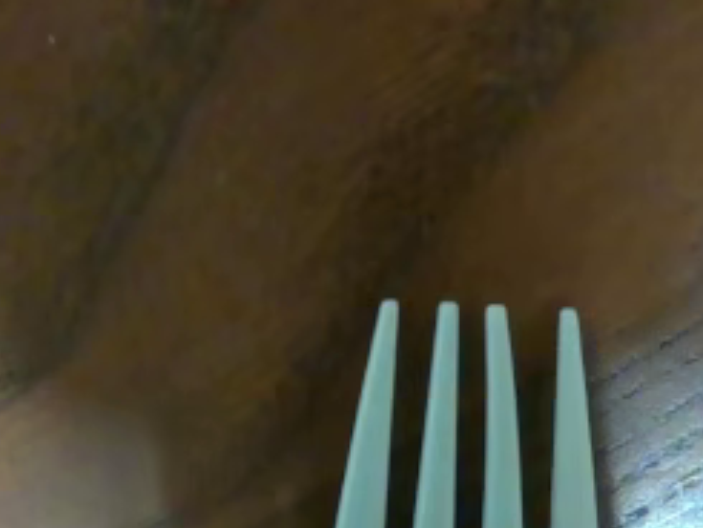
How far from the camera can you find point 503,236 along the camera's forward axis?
3.06 inches

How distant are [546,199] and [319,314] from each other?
0.022m

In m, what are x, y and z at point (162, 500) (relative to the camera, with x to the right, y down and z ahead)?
(-0.018, 0.023, 0.089)

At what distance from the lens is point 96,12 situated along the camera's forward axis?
0.077 metres

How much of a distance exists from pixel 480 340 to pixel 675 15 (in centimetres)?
3.0

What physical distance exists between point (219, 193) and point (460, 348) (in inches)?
0.95

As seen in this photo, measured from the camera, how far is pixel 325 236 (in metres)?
0.079

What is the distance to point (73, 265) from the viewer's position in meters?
0.083

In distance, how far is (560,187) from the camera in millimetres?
76

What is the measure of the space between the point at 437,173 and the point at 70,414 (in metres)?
0.040

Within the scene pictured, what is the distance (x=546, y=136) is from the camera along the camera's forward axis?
2.95 inches

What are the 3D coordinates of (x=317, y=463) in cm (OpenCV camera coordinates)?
(-0.3, 1.9, 8.6)

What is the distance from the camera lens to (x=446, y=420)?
81 millimetres

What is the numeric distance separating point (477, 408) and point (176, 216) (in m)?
0.031

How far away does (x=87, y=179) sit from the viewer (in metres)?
0.081

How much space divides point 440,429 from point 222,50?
0.036 meters

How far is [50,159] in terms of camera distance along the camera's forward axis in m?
0.081

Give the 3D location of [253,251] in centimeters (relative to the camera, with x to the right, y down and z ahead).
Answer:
(-0.8, -0.1, 8.1)
